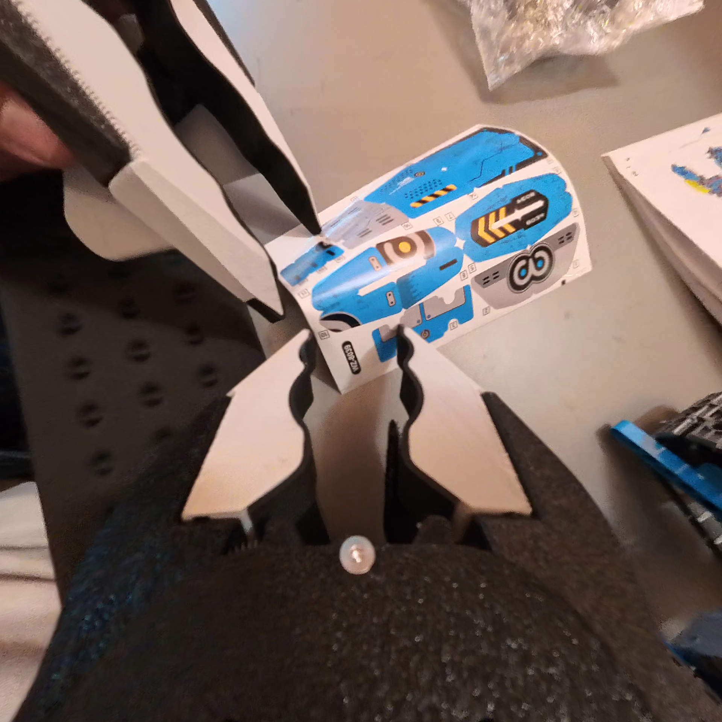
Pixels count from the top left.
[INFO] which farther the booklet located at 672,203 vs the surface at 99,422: the booklet located at 672,203
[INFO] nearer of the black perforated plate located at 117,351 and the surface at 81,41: the surface at 81,41
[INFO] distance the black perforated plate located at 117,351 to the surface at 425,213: 160 millimeters
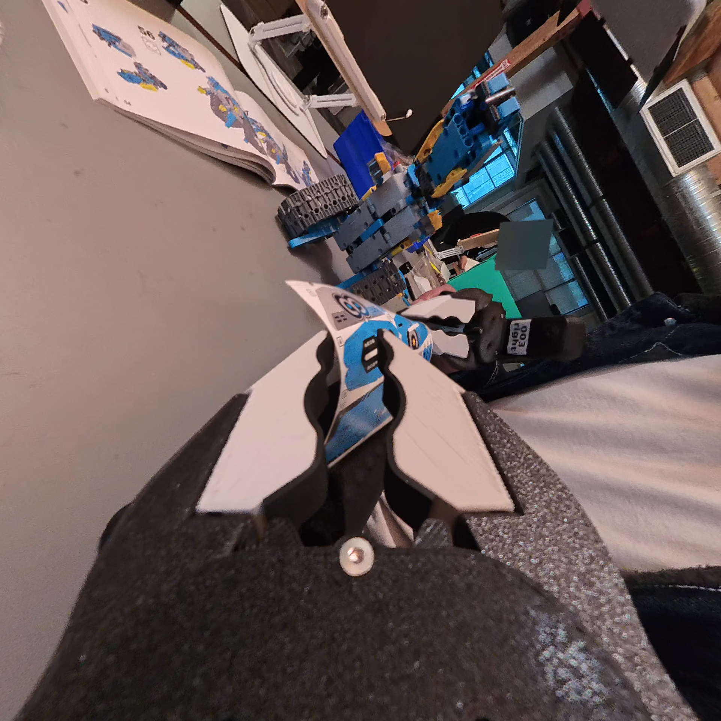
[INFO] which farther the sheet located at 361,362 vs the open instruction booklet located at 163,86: the open instruction booklet
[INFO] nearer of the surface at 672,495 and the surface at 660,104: the surface at 672,495
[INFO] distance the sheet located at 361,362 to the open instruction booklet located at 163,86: 305 millimeters
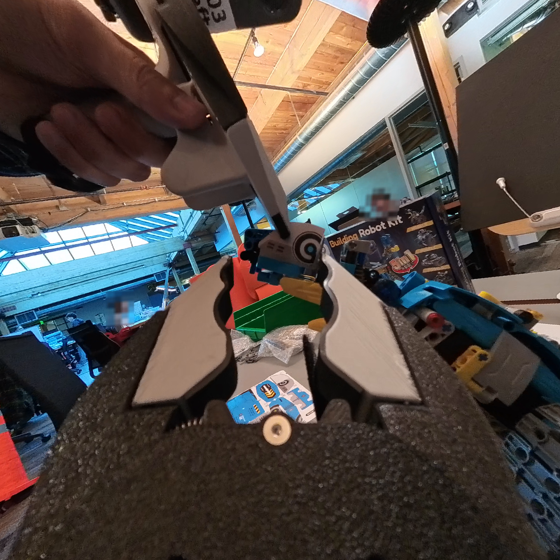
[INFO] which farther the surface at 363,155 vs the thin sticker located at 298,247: the surface at 363,155
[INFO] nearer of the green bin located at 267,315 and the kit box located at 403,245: the kit box
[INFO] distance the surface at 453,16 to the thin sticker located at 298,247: 4250 millimeters
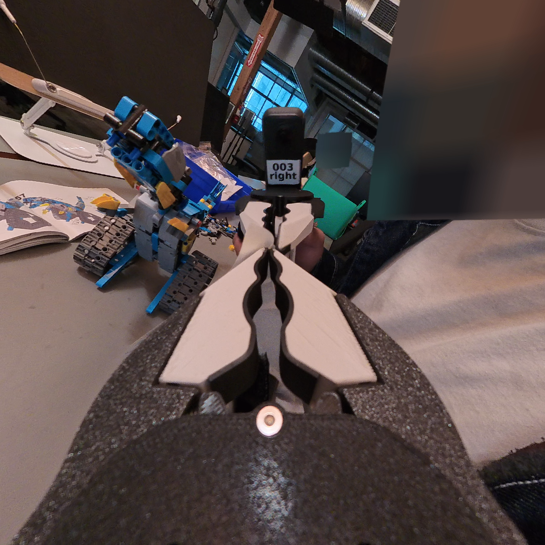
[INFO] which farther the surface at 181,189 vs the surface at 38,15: the surface at 38,15
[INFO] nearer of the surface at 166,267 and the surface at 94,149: the surface at 166,267
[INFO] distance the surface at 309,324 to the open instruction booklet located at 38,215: 418 millimeters
